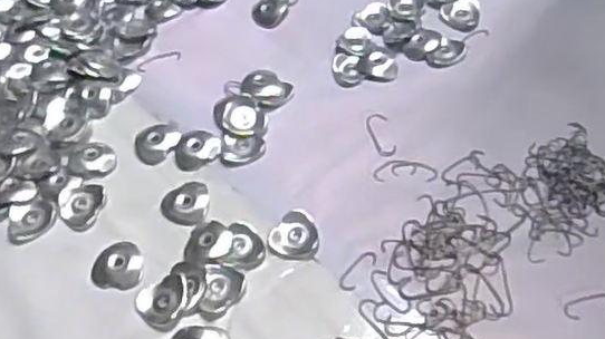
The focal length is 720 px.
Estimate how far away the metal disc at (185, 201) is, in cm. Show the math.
Edges: (160, 203), (209, 203)
Physical span ≈ 3.7 cm
Apparent span = 209 − 160 = 49 px
Distance = focal length × physical span ÷ apparent span = 720 × 3.7 ÷ 49 = 54.4 cm
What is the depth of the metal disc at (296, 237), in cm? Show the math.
Edges: (267, 237), (319, 237)
Physical span ≈ 3.8 cm
Apparent span = 319 − 267 = 52 px
Distance = focal length × physical span ÷ apparent span = 720 × 3.8 ÷ 52 = 52.6 cm
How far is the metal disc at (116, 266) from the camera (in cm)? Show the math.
Edges: (91, 268), (142, 267)
Physical span ≈ 3.7 cm
Apparent span = √((142 − 91)² + (268 − 267)²) = 51 px
Distance = focal length × physical span ÷ apparent span = 720 × 3.7 ÷ 51 = 52.2 cm
